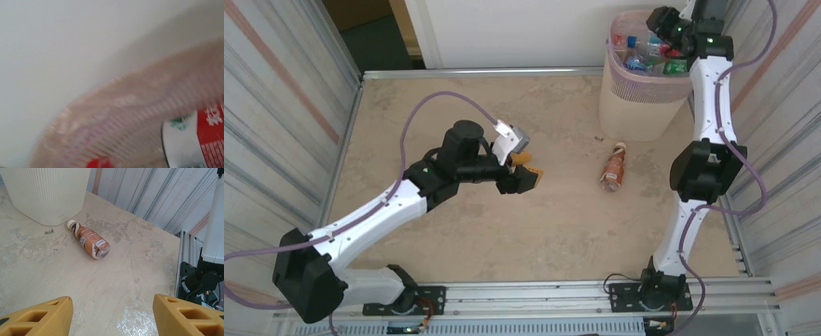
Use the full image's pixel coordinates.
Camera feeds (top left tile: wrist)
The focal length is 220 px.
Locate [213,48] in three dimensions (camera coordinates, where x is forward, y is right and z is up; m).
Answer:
(0.137, 0.063, 0.022)

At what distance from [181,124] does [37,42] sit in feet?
0.82

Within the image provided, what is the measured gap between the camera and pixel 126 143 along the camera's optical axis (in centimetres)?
21.0

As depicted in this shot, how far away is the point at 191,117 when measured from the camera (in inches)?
6.29

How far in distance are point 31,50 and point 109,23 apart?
126 millimetres

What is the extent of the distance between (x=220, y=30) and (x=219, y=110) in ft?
0.72

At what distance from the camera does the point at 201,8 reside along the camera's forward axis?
0.30 m

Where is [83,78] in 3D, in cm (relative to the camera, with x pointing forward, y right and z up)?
(39.4, -5.0, 1.0)

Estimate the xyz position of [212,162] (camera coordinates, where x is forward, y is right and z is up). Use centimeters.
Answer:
(13.5, 6.5, -5.0)

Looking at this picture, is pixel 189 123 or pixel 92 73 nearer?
pixel 189 123

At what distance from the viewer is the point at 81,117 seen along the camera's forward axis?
0.608ft

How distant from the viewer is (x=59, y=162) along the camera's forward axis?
0.630 ft

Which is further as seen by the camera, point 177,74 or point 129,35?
point 129,35

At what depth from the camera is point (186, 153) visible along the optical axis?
14.4cm

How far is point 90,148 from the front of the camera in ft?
0.68

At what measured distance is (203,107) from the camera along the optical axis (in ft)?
0.55

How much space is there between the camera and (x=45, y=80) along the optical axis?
395 millimetres

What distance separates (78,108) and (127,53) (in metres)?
0.19

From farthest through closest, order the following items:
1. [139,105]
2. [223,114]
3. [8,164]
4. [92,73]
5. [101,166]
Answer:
[8,164], [92,73], [101,166], [139,105], [223,114]

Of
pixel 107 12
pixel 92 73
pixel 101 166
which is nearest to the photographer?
pixel 101 166

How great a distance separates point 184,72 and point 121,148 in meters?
0.10

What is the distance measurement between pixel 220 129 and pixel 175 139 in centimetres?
3.1

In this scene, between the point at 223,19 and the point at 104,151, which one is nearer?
the point at 104,151
